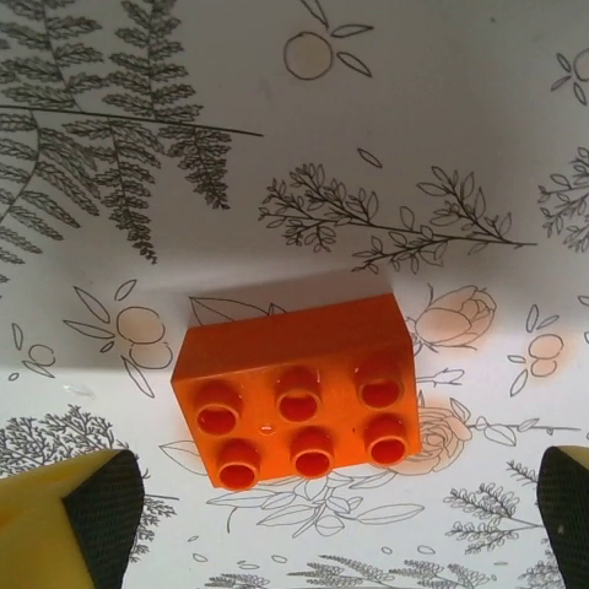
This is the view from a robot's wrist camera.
the small orange brick observed depth: 9 centimeters.
